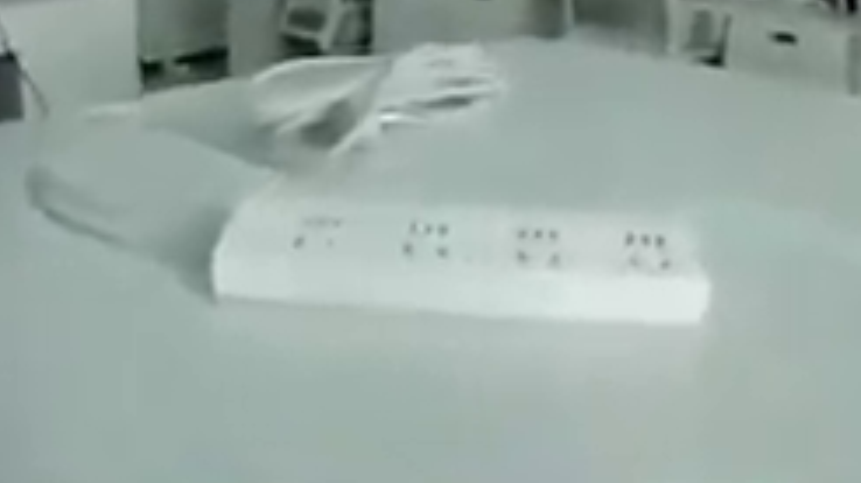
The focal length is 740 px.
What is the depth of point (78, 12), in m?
1.713
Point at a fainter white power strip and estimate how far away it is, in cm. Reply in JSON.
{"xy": [320, 250], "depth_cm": 29.3}
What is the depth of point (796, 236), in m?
0.393
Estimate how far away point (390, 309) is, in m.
0.294
